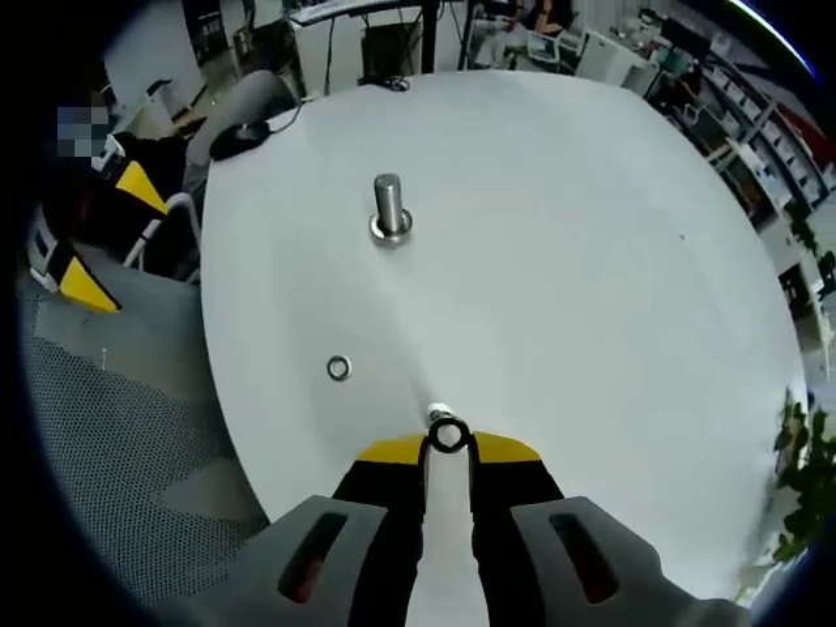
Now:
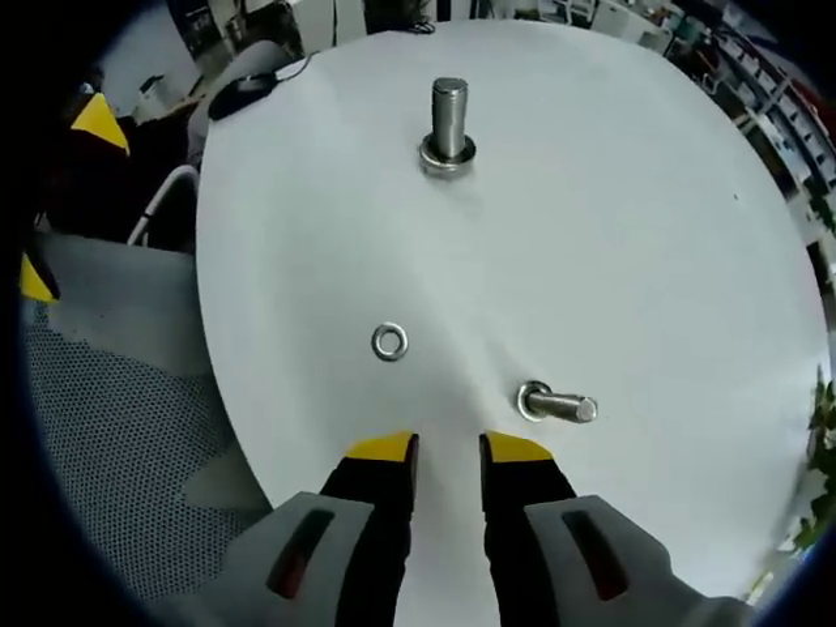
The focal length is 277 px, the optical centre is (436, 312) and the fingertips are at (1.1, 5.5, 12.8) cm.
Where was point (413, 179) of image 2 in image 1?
[363, 246]
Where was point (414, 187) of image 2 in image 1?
[364, 253]
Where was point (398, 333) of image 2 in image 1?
[345, 361]
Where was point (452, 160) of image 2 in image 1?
[394, 233]
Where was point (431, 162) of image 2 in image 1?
[378, 235]
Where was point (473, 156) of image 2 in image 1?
[410, 228]
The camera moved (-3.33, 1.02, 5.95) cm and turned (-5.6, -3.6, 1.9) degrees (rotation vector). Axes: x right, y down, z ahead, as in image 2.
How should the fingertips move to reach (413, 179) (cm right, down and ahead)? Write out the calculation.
In image 1: (363, 246)
Lens distortion: too large to triangulate
Depth ~ 16.8 cm
Right of the camera ~ -1.5 cm
Down from the camera ~ -8.8 cm
Offset = (right, down, depth) - fingertips = (-1.5, -8.8, 16.8) - (1.1, 5.5, 12.8) = (-2.6, -14.3, 4.0) cm
Would the fingertips close on that exact spot? no
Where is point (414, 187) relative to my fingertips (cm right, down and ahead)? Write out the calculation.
In image 1: (364, 253)
Lens distortion: too large to triangulate
Depth ~ 16.7 cm
Right of the camera ~ -1.4 cm
Down from the camera ~ -8.2 cm
Offset = (right, down, depth) - fingertips = (-1.4, -8.2, 16.7) - (1.1, 5.5, 12.8) = (-2.5, -13.7, 3.9) cm
Would the fingertips close on that exact spot? no
